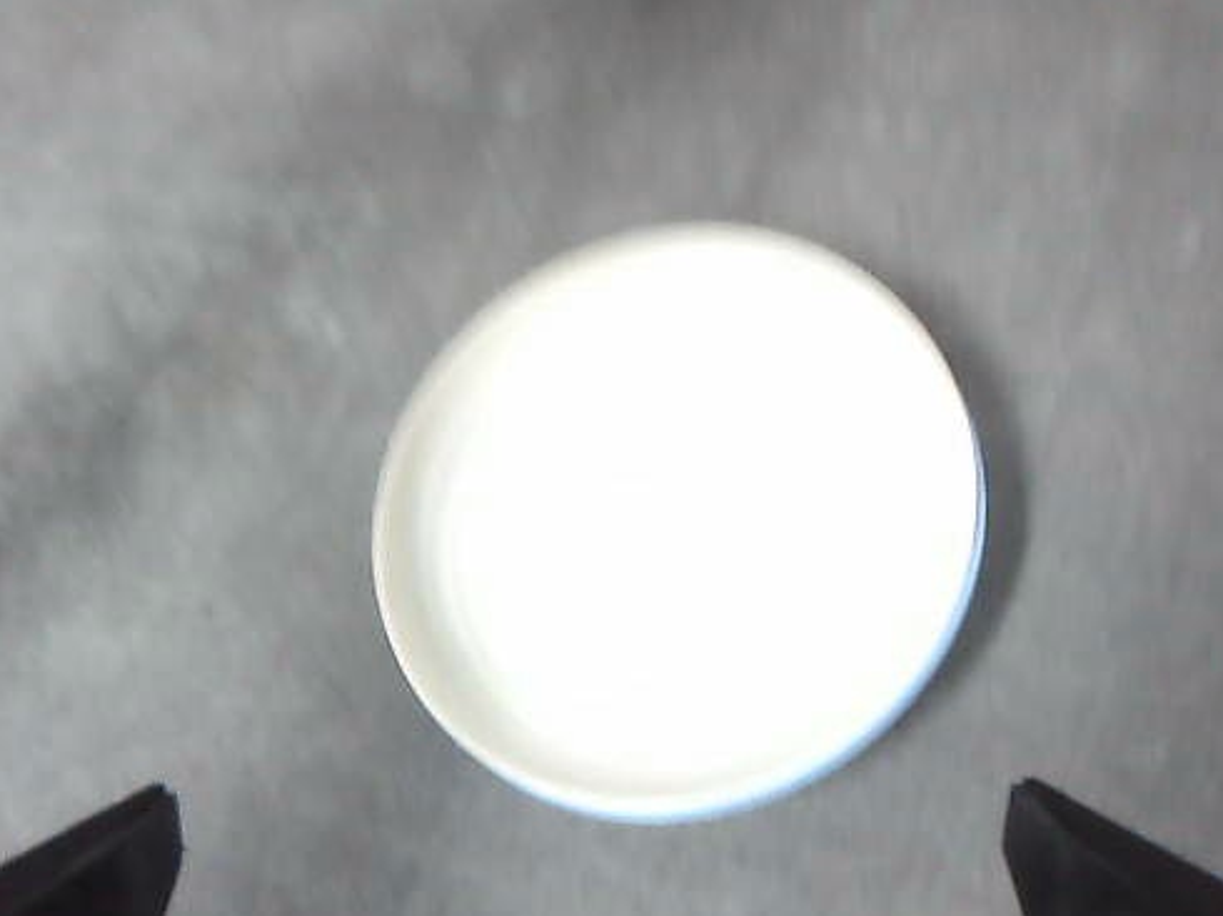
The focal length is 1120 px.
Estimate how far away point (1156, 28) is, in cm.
40.0
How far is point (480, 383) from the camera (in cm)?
43.4
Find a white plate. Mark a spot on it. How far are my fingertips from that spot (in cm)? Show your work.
Where the fingertips would meet: pixel (600, 818), depth ≈ 12.3 cm
White plate: pixel (680, 515), depth ≈ 39.2 cm
Forward = object depth − fingertip depth = 39.2 − 12.3 = 26.9 cm
Right of the fingertips ≈ 3.0 cm
Down from the fingertips ≈ -4.1 cm
Straight-line distance = √(forward² + right² + down²) = √(26.9² + 3.0² + (-4.1)²) = 27.4 cm
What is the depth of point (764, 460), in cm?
39.1
